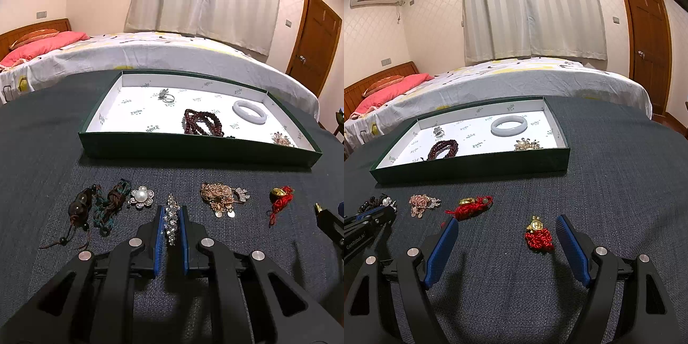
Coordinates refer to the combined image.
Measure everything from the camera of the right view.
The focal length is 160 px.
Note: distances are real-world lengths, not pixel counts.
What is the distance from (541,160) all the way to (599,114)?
0.841 ft

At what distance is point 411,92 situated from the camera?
2.772 feet

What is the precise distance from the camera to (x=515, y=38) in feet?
4.38

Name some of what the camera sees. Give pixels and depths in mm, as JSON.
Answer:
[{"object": "red charm", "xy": [538, 235], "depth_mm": 128}]

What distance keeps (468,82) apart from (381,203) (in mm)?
518

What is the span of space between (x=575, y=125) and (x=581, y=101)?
19.3 centimetres

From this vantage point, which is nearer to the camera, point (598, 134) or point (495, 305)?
point (495, 305)

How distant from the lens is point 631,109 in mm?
389

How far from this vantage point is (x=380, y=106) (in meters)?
0.82

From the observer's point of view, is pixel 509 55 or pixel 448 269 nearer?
pixel 448 269

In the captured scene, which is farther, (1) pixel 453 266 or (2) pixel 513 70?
(2) pixel 513 70

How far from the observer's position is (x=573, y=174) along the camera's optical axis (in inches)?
7.62

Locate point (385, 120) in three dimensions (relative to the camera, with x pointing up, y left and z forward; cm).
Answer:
(29.1, 70.5, 63.8)

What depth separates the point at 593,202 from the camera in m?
0.16

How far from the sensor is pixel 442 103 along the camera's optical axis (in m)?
0.57

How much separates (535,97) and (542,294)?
34.7 centimetres

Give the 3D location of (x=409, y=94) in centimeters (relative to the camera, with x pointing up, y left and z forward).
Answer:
(47.7, 63.1, 74.3)

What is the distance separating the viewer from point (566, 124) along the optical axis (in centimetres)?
29.6
